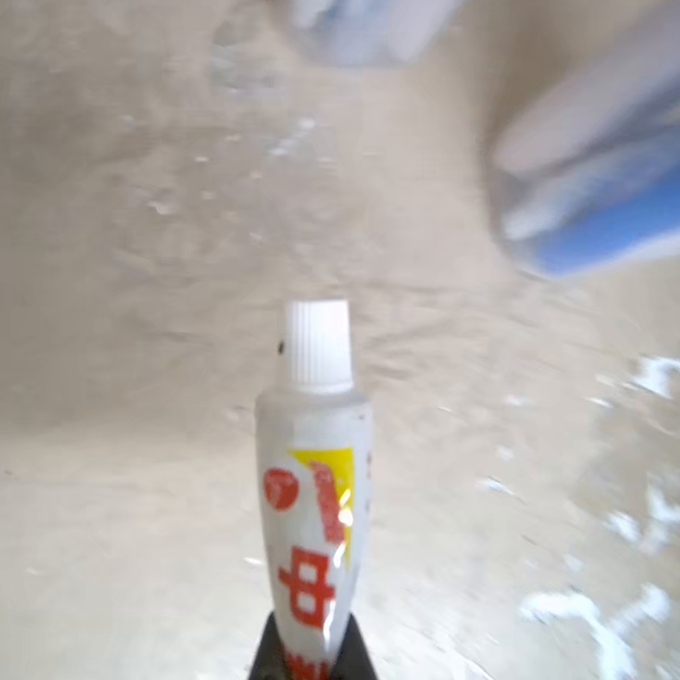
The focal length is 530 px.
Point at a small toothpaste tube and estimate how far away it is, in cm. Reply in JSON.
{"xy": [309, 551], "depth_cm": 7.8}
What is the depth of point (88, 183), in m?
0.182
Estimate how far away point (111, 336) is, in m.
0.181
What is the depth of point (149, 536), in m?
0.181
